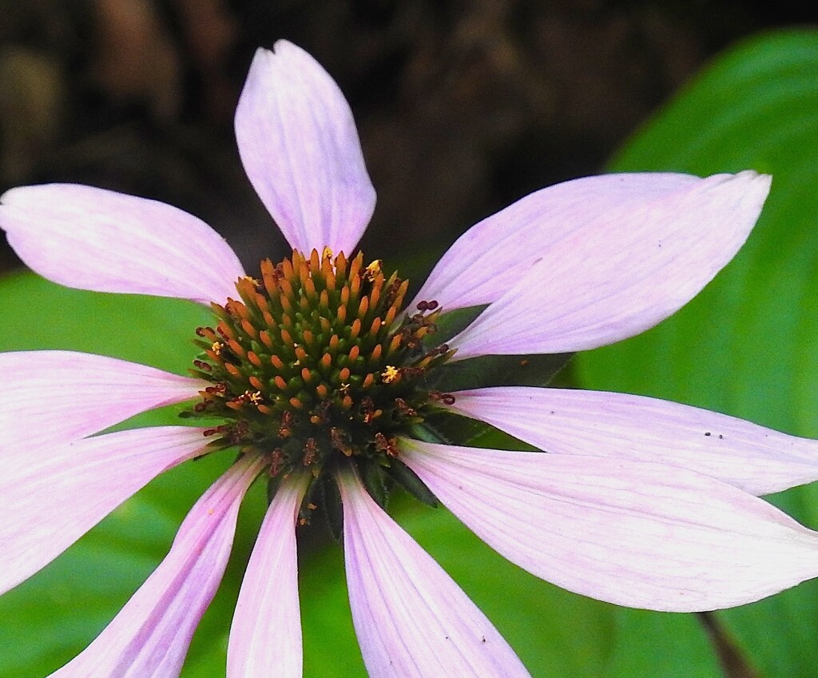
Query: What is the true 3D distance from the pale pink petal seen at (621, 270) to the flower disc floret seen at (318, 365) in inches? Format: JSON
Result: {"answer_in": 1.4}
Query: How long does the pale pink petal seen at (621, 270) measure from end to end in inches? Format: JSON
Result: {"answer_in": 1.4}
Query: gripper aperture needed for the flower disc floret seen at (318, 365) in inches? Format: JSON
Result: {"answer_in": 1.1}
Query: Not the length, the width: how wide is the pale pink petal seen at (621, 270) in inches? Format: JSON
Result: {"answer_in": 0.5}
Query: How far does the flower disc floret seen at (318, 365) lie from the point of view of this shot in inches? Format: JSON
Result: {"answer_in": 6.0}
